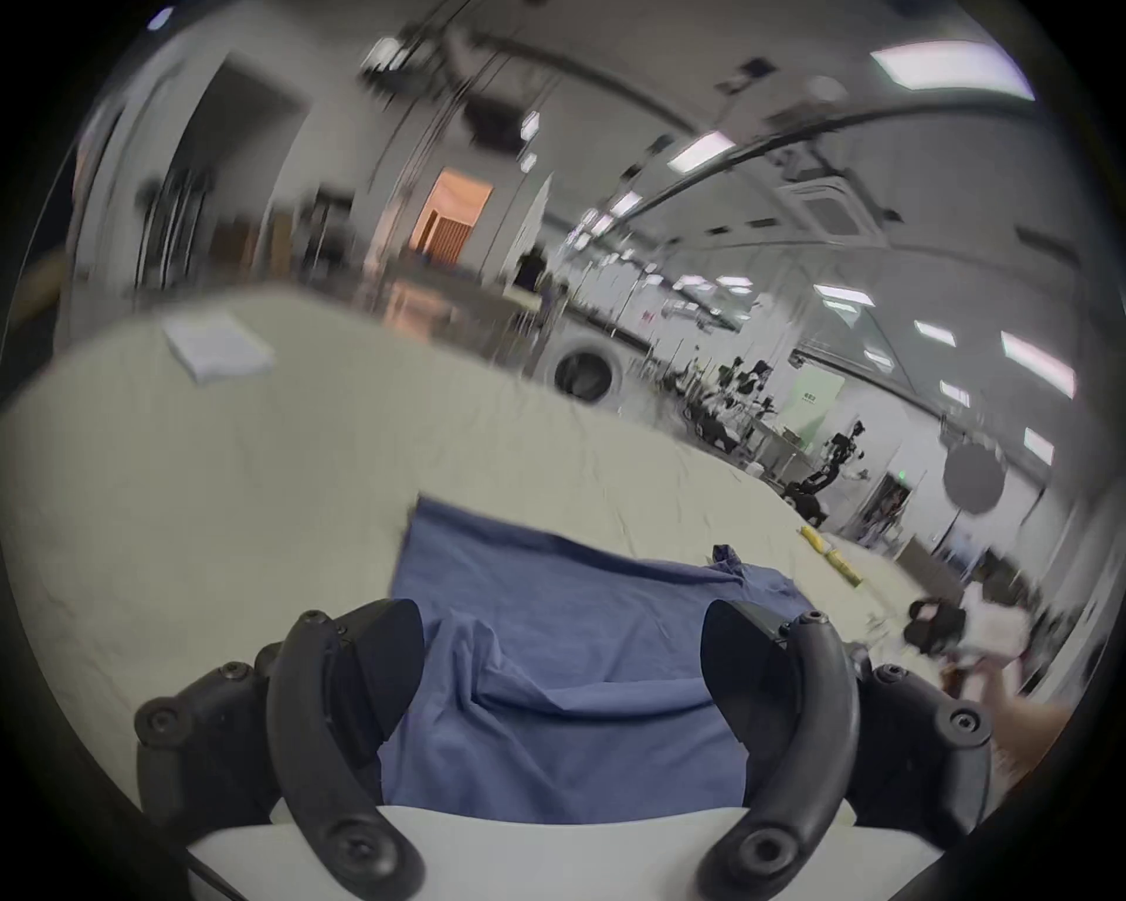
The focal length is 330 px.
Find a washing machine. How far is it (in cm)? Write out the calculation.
Pixel: (588, 355)
Edge pixels: (548, 336), (625, 376)
Size in pixels = √((625 - 548)² + (376 - 336)²) = 87 px
Real size ≈ 52.5 cm
Distance from the camera = focal length × real size / size in pixels = 330 × 52.5 / 87 = 199.1 cm
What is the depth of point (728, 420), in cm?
489.1
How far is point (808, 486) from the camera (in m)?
3.658
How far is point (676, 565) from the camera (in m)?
0.424
